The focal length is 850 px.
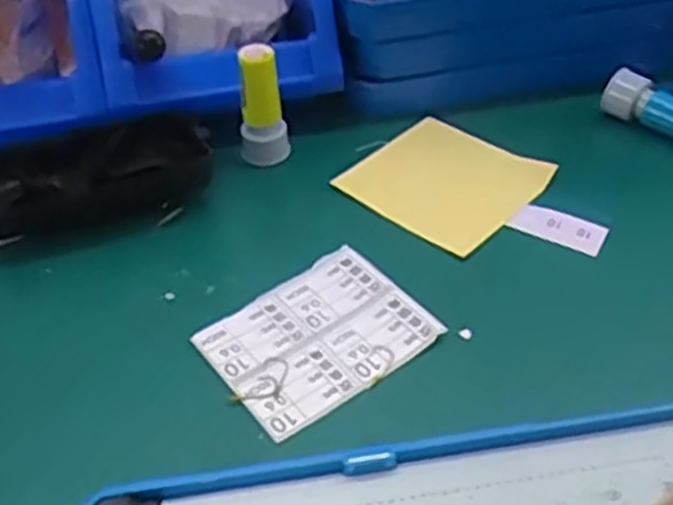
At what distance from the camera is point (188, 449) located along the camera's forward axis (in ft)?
1.088

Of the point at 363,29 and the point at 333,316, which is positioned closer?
the point at 333,316

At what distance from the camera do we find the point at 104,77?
0.427m

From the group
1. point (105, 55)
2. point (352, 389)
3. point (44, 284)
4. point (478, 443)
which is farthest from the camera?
point (105, 55)

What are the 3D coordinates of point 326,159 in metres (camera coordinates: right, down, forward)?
(-0.005, -0.052, 0.472)

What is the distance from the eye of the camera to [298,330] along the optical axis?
0.356m

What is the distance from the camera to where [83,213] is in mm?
397

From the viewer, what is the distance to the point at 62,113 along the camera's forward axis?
0.422m

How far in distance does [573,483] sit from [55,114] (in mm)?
296

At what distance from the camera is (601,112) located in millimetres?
469

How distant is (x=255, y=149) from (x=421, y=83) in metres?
0.099

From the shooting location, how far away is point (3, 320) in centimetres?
37.6

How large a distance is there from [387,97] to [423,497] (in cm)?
24.5

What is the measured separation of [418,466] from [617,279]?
0.245m

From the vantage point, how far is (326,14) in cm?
44.3

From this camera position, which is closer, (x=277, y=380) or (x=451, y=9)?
(x=277, y=380)

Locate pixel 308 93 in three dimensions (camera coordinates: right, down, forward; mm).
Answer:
(-15, -84, 447)

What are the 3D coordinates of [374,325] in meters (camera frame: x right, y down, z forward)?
(0.016, 0.031, 0.356)

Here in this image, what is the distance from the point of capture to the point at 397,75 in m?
0.459

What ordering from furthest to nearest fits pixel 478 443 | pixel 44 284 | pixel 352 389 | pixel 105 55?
1. pixel 105 55
2. pixel 44 284
3. pixel 352 389
4. pixel 478 443

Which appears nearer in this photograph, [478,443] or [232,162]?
[478,443]

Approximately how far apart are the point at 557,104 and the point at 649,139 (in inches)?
2.16

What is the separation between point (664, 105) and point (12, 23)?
1.103 ft
